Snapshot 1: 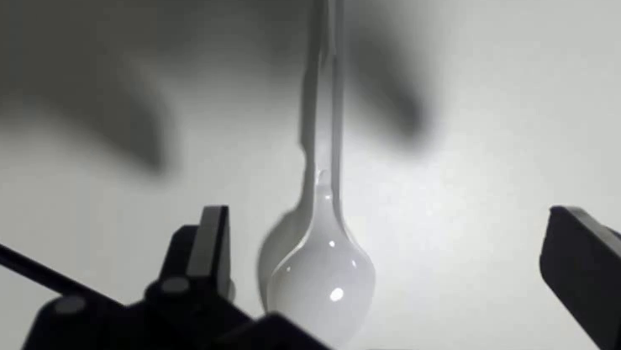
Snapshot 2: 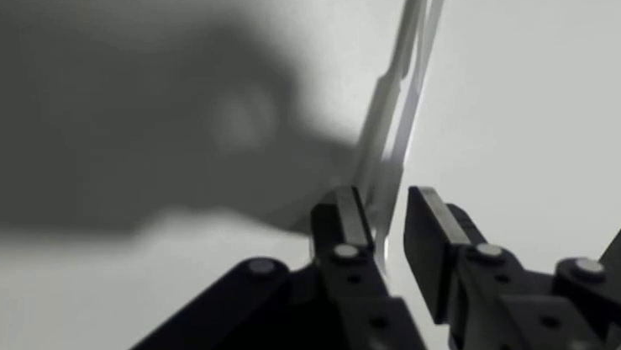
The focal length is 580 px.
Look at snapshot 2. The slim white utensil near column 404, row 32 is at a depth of 0.16m.
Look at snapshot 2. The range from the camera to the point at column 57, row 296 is 0.14m.
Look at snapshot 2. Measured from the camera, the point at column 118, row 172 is 0.13m away.
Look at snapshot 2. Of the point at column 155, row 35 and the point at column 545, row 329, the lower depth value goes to the point at column 545, row 329.
